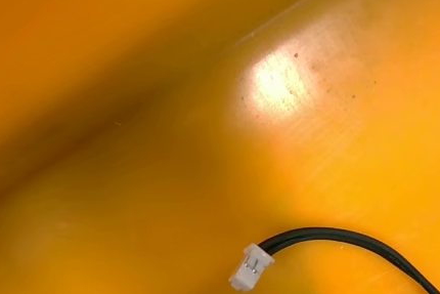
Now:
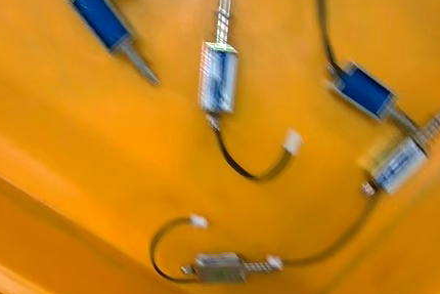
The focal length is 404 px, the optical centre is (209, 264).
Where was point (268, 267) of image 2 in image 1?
out of view
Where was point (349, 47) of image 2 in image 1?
out of view
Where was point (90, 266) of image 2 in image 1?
out of view
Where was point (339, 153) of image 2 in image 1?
out of view
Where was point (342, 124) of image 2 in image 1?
out of view
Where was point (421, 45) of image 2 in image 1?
out of view
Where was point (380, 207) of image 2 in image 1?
out of view
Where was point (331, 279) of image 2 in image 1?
out of view
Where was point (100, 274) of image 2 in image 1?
out of view
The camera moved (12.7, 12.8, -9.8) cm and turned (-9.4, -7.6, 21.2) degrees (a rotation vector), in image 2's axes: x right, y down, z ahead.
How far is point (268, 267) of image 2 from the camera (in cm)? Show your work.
Same point in image 1: out of view, so can't triangulate
Estimated depth ~ 24.8 cm
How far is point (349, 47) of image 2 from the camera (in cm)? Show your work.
Same point in image 1: out of view, so can't triangulate
Estimated depth ~ 20.2 cm
